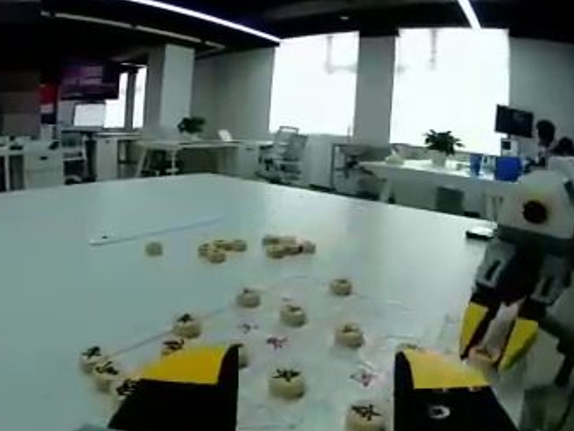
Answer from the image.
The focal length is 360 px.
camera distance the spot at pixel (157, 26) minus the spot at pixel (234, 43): -97 centimeters
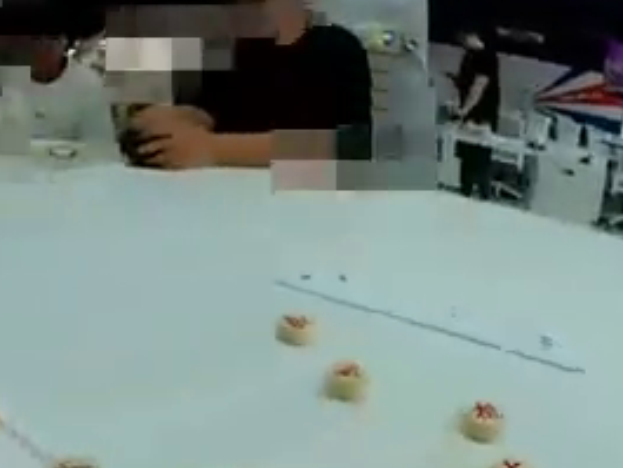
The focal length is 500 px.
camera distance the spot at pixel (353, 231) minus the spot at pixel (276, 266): 15 centimeters
